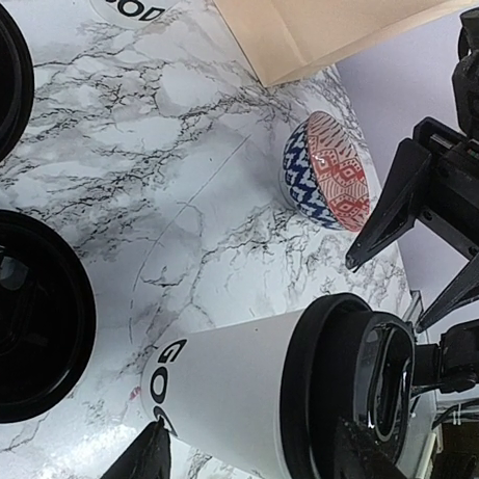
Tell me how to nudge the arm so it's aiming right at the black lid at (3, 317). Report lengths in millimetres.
You point straight at the black lid at (3, 317) after moving 113 mm left and 7 mm up.
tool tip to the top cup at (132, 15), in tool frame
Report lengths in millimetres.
In the end effector's own frame, reaching the top cup at (132, 15) takes a move of 86 mm left, 161 mm up and 195 mm forward.
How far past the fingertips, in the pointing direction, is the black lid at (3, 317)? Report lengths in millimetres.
The fingertips would come level with the black lid at (3, 317) after a forward move of 45 mm.
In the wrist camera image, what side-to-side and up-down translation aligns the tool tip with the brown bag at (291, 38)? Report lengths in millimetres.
Getting the TCP in line with the brown bag at (291, 38) takes 41 mm right and 158 mm up.
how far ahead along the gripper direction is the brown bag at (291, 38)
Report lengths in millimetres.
For the fingertips to be even with the brown bag at (291, 38), the arm must advance 303 mm.
